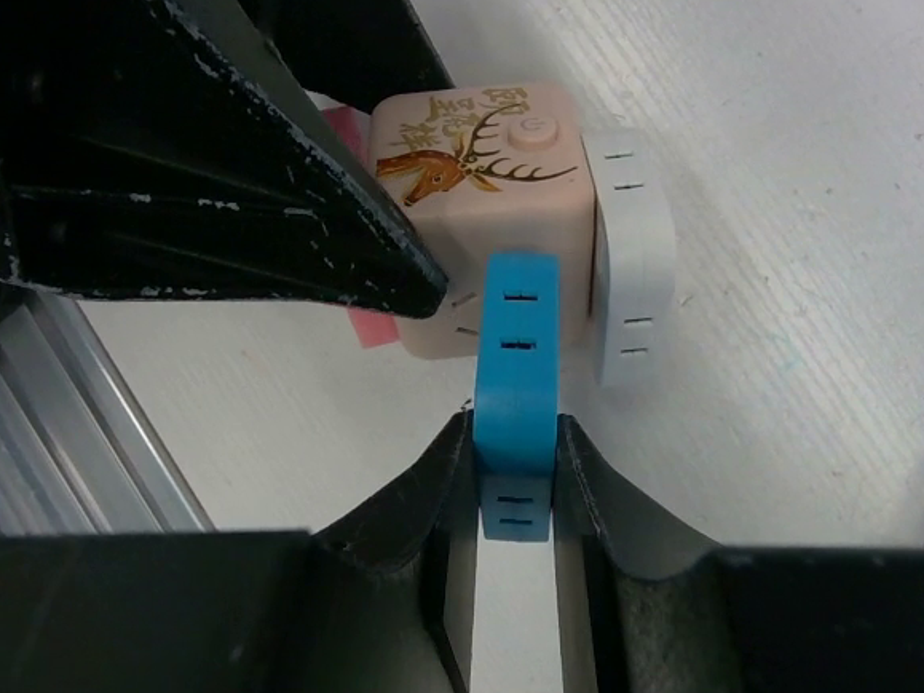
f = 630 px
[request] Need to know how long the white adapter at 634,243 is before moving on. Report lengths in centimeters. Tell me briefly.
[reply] Approximately 6.6cm.
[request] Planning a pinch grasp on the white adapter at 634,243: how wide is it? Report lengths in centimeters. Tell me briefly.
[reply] roughly 1.9cm
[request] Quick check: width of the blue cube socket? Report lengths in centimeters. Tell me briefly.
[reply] About 1.6cm, judging by the image.
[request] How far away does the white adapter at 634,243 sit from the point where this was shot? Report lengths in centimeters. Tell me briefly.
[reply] Estimated at 14.8cm.
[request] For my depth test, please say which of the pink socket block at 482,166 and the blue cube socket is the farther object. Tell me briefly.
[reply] the pink socket block
